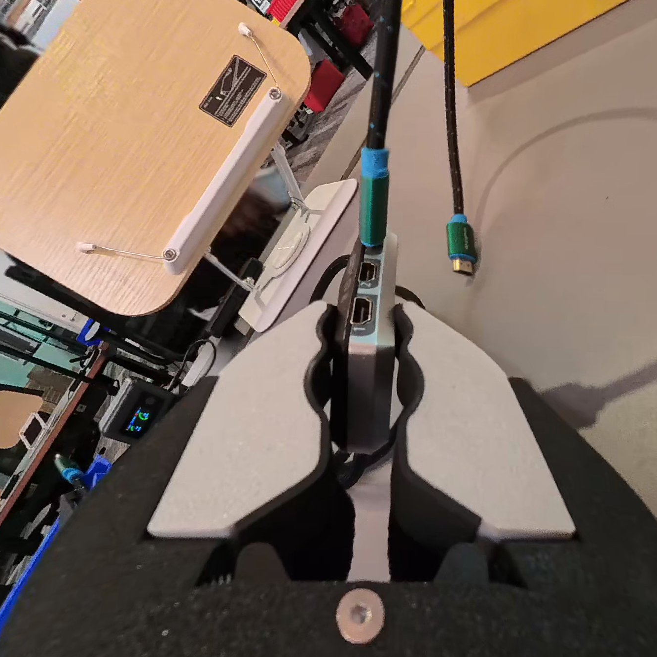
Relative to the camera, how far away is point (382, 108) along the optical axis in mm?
113

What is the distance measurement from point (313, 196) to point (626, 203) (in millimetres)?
462

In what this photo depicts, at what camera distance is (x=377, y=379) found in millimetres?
108

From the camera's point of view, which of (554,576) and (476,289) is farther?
(476,289)

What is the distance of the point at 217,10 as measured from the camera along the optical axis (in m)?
0.438

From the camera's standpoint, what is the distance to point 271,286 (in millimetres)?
548

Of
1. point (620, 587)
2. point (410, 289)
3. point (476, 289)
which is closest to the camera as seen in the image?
point (620, 587)

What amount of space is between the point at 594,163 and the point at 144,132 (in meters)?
0.409

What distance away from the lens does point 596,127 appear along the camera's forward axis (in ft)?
0.746

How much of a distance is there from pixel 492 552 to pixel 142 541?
0.054m

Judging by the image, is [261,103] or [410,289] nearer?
[410,289]

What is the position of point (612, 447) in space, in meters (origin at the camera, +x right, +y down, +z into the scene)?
(0.109, 0.046, 0.140)

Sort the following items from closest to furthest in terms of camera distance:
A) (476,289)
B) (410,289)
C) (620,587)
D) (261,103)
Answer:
(620,587)
(476,289)
(410,289)
(261,103)

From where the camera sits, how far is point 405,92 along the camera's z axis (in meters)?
0.522

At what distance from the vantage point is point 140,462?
76 millimetres

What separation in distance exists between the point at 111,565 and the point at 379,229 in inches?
4.26

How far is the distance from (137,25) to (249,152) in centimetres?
18.2

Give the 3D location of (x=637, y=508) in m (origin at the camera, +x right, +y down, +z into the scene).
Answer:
(0.051, 0.030, 0.059)

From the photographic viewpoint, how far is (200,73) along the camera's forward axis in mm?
433

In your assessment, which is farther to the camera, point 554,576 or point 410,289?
point 410,289

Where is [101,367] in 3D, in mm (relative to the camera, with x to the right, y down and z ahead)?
(-1173, 207, 2219)

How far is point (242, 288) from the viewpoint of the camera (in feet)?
1.833

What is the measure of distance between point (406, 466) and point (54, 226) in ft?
1.521
